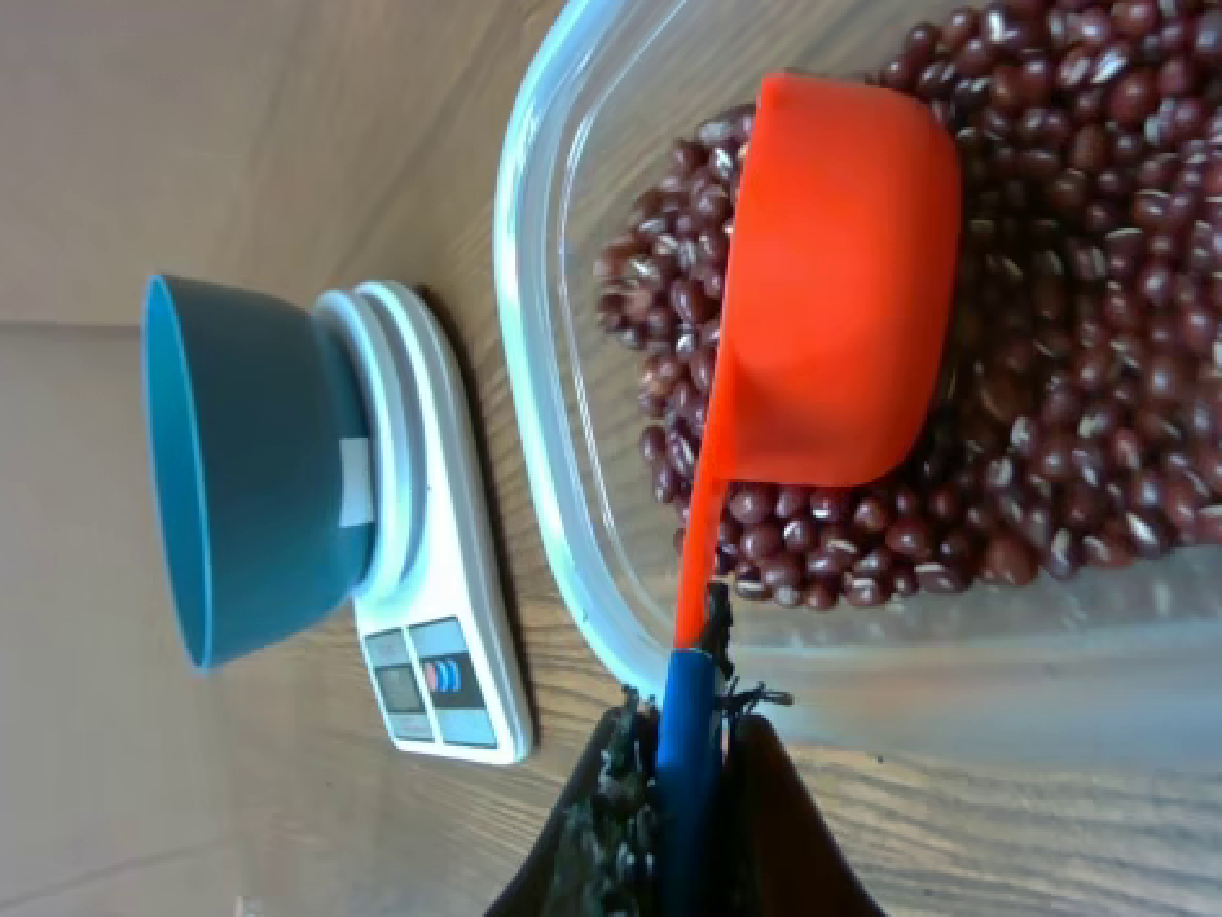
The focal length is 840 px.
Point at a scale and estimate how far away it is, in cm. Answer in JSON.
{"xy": [436, 633], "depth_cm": 35.7}
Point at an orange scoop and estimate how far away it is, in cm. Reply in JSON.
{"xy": [850, 195], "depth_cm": 10.7}
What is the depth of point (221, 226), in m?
0.769
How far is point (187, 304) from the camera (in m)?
0.307
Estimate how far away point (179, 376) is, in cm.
40.1
